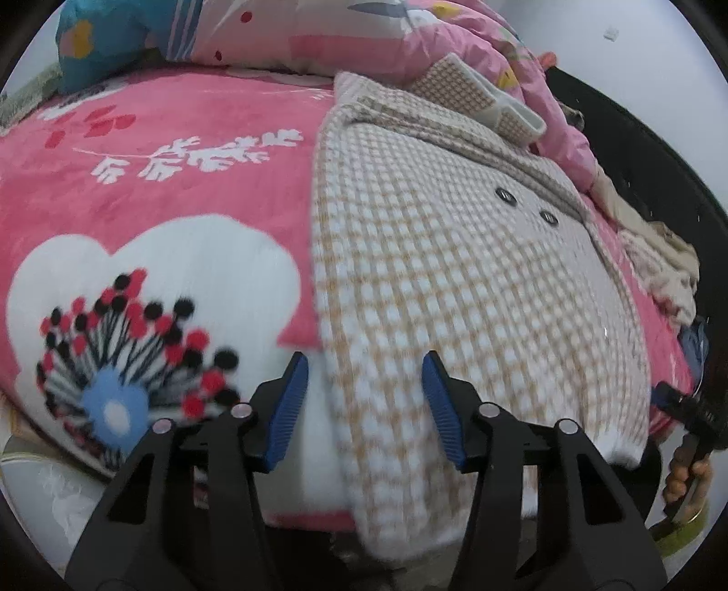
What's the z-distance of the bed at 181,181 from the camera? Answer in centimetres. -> 15.7 centimetres
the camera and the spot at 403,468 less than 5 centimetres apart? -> No
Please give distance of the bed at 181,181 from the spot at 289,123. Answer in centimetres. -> 13.7 centimetres
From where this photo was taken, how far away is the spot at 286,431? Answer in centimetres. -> 8.3 centimetres
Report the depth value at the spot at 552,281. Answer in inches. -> 7.4 inches
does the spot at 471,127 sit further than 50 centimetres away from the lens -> No
